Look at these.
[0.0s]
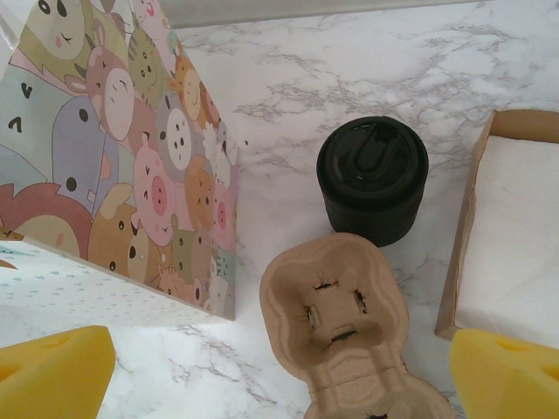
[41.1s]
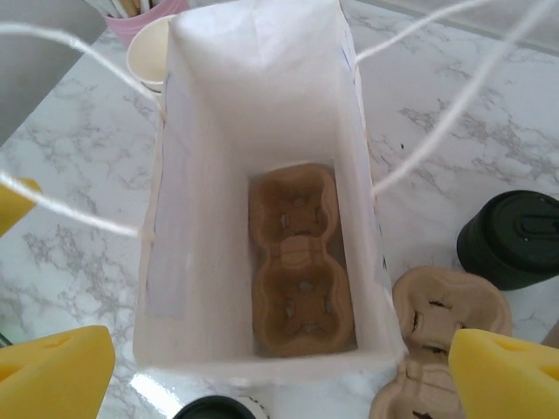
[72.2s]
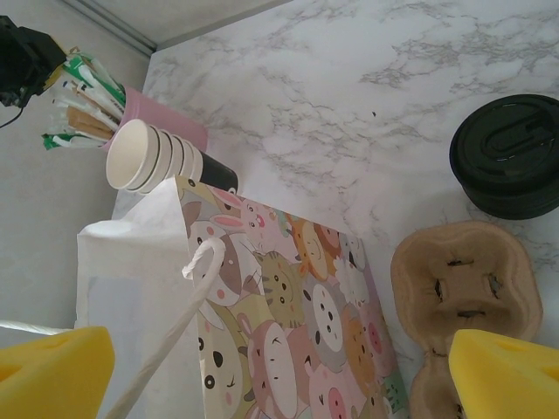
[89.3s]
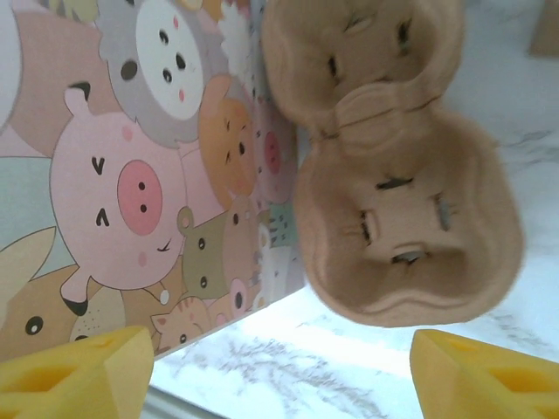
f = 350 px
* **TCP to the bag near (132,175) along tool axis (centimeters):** 4.6
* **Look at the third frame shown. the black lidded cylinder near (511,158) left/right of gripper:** right
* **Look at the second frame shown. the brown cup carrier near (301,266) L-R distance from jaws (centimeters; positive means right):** 2.1
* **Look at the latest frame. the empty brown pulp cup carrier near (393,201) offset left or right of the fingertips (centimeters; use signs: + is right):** 6.8
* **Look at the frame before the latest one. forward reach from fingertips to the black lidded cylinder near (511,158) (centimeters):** 18.3
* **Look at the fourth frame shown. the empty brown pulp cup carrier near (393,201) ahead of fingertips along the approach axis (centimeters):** 12.5
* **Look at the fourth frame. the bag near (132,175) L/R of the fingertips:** left
